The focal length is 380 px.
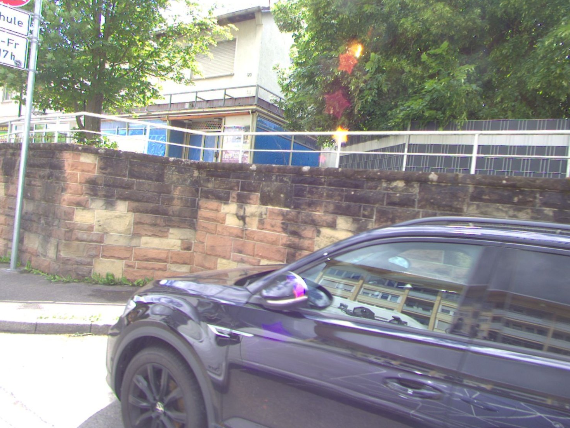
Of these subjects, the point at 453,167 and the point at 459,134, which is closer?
the point at 459,134

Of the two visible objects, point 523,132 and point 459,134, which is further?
point 459,134

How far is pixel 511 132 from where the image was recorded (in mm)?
3703

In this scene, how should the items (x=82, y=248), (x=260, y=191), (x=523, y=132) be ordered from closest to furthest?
(x=523, y=132), (x=260, y=191), (x=82, y=248)

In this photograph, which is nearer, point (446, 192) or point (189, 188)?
point (446, 192)

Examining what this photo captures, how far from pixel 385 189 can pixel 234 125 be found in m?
10.7

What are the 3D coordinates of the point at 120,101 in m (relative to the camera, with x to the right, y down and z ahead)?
(-4.59, -3.03, 11.05)

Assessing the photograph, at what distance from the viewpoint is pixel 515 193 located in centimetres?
351

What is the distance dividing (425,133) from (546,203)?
137 cm

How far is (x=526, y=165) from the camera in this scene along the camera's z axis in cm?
586

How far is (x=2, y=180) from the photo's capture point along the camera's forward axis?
6.57 m

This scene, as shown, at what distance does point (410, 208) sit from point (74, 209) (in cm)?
451

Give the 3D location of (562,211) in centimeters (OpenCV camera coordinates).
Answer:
(251, -3, 333)

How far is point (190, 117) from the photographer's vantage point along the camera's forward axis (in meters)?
15.3

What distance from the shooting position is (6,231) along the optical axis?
6.36 m

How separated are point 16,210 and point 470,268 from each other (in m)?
6.90

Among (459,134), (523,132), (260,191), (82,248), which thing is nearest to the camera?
(523,132)

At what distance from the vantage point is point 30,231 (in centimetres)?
597

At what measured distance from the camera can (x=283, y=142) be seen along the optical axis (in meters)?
15.1

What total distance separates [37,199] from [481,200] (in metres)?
6.00

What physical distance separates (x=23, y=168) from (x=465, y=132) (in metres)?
5.96

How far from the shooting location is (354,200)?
4405mm

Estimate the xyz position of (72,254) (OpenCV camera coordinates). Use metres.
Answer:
(-2.97, 0.55, 5.52)
